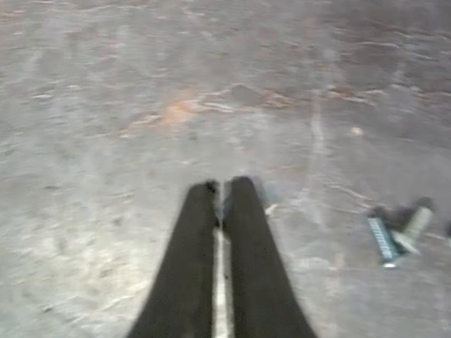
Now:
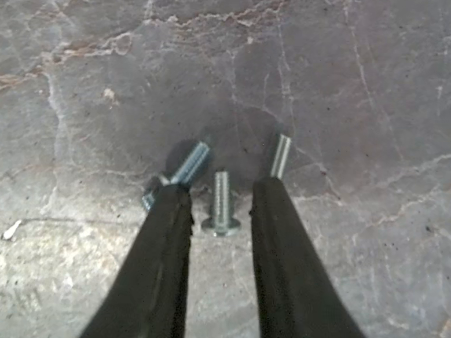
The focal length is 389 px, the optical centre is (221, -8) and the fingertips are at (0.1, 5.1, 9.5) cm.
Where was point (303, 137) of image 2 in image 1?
out of view
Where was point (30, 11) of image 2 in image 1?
[311, 58]
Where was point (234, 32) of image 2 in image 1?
out of view
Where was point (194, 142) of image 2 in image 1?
[418, 189]
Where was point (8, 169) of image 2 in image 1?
[276, 164]
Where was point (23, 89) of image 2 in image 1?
[296, 111]
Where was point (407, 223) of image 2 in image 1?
out of view
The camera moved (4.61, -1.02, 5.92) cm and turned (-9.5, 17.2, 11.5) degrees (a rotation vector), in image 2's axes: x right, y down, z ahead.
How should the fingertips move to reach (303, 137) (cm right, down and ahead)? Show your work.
Same point in image 1: out of view, so can't triangulate
Depth ≈ 12.1 cm
Right of the camera ≈ 2.6 cm
Down from the camera ≈ 4.2 cm
From the fingertips = (right, down, depth) − fingertips = (2.6, 4.2, 12.1) − (0.1, 5.1, 9.5) = (2.5, -0.9, 2.6) cm
Is that point where the fingertips would close? no
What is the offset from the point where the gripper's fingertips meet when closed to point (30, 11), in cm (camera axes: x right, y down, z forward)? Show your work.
Same point in image 1: (311, 58)
Lens distortion: small
With the camera's turn undone = (311, 58) rotated by (9.5, -17.2, -11.5) degrees = (197, -15)
Parallax in x = 197 − 30 = 167 px
Pixels from centre = 197 − 221 = -24 px
Depth = (focal length × move right − pixels from centre × move ahead) ÷ parallax = (389 × 4.61 − (-24) × 5.92) ÷ 167 = (1793.29 − (-142.08)) ÷ 167 = 1935.37 ÷ 167 = 11.6 cm
Right of the camera = (x − centre x) × depth ÷ focal length = (30 − 221) × 11.6 ÷ 389 = -5.7 cm
Down from the camera = (y − centre y) × depth ÷ focal length = (11 − (-8)) × 11.6 ÷ 389 = 0.6 cm
From the fingertips = (right, down, depth) − fingertips = (-5.7, 0.6, 11.6) − (0.1, 5.1, 9.5) = (-5.8, -4.5, 2.1) cm
Is that point where the fingertips would close? no
